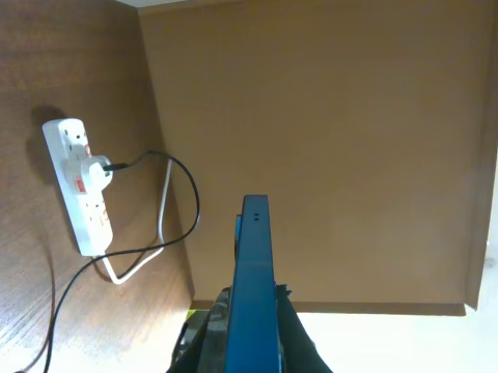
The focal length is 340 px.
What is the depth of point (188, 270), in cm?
98.8
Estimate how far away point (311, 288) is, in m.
0.959
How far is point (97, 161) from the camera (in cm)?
47.2
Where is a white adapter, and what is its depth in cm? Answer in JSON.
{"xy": [83, 177], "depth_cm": 45.1}
